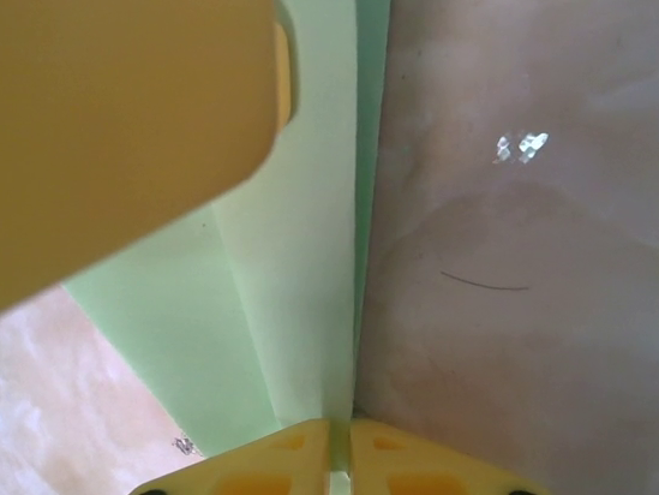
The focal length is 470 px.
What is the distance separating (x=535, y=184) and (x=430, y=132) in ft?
0.058

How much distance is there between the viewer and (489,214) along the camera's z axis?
7.2 centimetres

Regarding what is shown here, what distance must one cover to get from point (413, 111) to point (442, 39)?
0.43 inches

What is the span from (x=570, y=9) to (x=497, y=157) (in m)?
0.021

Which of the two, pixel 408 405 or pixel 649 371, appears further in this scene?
pixel 408 405

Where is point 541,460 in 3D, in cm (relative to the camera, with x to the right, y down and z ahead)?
(3.6, 3.6, 7.7)

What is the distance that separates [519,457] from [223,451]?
71 millimetres

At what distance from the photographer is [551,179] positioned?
0.218 ft

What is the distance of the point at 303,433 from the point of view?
81 mm

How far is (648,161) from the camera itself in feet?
0.198

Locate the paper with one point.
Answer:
[298, 276]

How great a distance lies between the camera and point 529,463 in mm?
78

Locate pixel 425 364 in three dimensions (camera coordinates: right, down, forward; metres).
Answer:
(0.017, 0.021, 0.083)

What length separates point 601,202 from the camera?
0.210 feet

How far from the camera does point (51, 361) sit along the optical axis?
14.7cm

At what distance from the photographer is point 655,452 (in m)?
0.068
